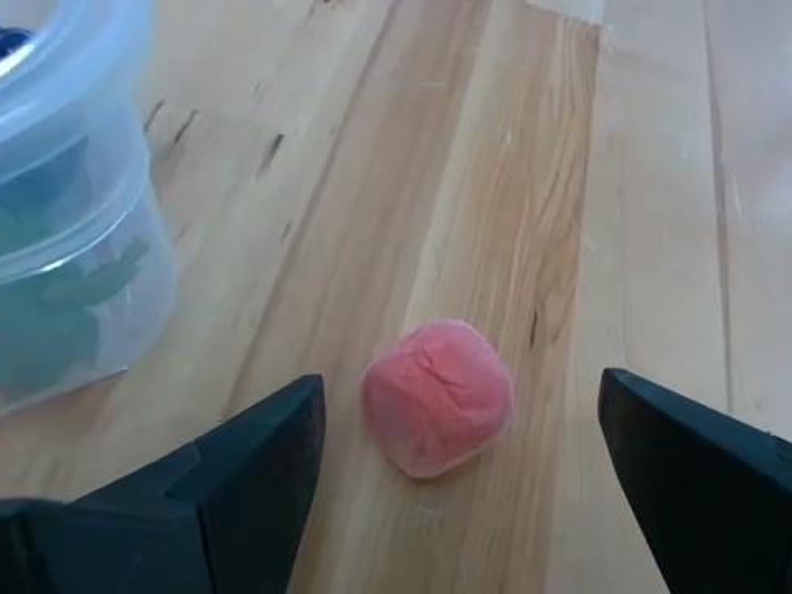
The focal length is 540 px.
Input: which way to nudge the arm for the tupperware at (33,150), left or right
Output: Left, that's it.
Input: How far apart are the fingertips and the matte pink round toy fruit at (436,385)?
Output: Close to 6 millimetres.
